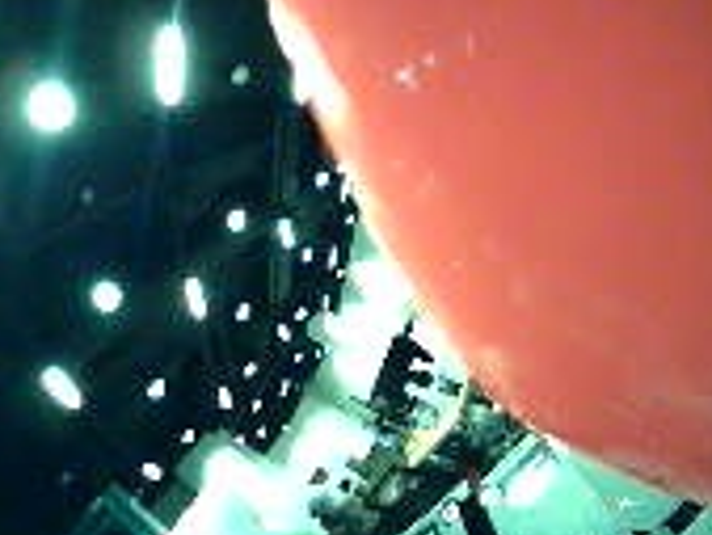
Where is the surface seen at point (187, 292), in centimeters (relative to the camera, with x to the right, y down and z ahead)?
(-206.7, 35.1, 374.3)

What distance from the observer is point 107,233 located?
2.68 m

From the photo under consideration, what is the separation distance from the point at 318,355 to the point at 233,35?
6241 mm

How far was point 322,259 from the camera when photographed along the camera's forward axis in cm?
674.5

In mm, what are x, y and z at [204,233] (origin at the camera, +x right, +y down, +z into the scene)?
(-1900, -376, 3817)

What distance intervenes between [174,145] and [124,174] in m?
0.60

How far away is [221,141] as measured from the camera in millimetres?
3340

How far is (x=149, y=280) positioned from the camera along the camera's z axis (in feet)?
11.05

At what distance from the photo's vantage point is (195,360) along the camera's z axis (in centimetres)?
463.3

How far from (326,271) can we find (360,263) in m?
0.75

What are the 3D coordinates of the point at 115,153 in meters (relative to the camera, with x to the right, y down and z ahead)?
(-2.170, -0.917, 2.359)

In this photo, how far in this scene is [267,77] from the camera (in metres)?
3.40

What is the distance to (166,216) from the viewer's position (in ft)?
10.59

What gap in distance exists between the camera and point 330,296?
23.648 ft

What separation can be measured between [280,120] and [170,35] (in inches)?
77.88

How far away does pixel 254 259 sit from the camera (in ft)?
16.12
